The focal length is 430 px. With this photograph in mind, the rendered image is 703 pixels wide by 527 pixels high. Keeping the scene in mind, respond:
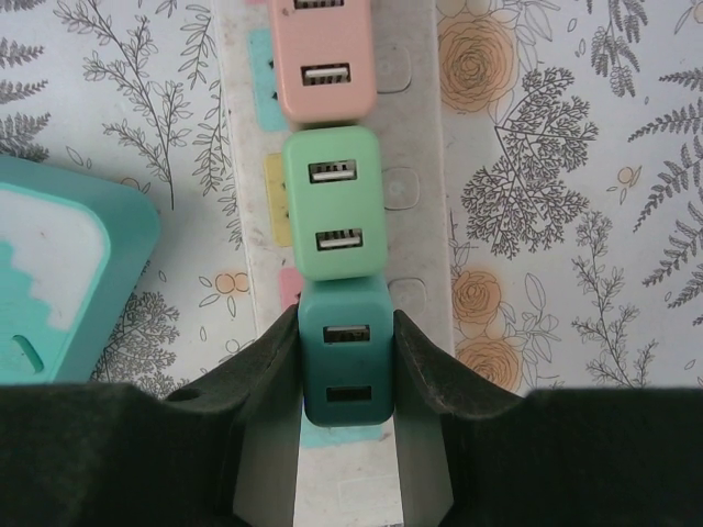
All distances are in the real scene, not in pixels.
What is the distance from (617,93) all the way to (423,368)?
17.5cm

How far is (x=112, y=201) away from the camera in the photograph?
150mm

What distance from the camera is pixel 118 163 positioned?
186 millimetres

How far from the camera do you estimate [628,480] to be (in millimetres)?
30

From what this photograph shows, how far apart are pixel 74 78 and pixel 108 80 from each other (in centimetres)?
1.4

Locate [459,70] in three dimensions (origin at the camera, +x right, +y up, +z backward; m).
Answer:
(0.046, 0.083, -0.186)

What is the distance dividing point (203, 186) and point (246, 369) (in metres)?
0.123

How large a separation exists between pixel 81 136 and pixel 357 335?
152 mm

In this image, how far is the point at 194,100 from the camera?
7.17 inches

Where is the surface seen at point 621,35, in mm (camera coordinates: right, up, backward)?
(117, 99, -187)

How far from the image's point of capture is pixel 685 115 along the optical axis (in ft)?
0.645

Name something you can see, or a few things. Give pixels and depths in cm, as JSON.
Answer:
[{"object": "white power strip", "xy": [415, 110], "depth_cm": 14.9}, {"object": "dark teal plug", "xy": [348, 368], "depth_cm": 11.9}, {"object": "pink plug", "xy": [324, 60], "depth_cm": 10.3}, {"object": "teal triangular socket", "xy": [55, 275], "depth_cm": 14.9}]

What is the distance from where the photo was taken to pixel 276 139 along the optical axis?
0.146 metres

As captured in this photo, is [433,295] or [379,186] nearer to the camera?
[379,186]

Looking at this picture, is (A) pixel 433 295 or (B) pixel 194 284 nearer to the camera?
(A) pixel 433 295

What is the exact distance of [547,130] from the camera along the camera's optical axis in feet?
0.637

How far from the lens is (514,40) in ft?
0.606

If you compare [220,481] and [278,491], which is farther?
[278,491]
